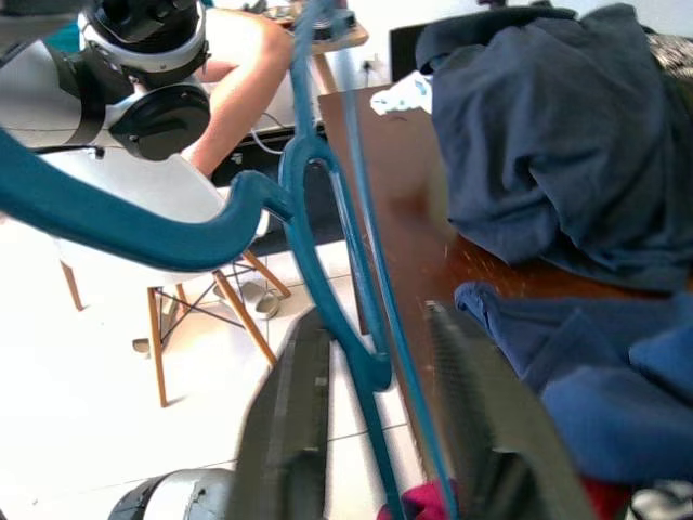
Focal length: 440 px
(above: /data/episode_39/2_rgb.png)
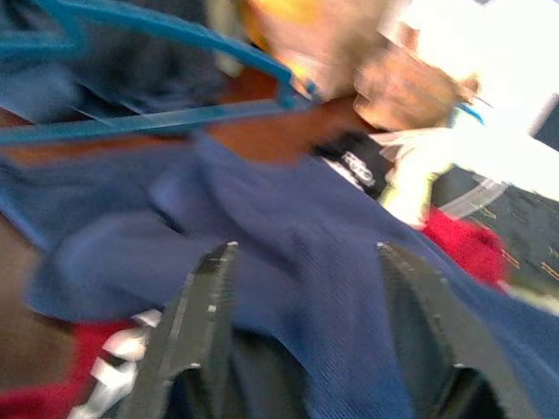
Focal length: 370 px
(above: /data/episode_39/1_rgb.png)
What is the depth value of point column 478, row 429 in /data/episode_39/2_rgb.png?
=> ~7.0 cm.
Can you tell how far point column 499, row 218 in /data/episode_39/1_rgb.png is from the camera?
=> ~29.0 cm.
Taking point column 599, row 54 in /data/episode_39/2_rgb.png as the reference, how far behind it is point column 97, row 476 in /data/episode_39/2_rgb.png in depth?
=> ~69.7 cm.
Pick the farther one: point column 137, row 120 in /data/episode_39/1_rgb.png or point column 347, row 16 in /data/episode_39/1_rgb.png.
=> Point column 347, row 16 in /data/episode_39/1_rgb.png.
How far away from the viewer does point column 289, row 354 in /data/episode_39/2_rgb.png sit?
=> ~8.2 cm.
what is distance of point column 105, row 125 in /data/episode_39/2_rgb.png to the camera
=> ~30.9 cm.
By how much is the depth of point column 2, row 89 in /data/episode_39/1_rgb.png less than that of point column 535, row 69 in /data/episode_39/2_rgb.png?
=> 8.2 cm.
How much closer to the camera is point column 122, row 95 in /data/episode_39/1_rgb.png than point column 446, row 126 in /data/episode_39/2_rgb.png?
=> 5.9 cm.
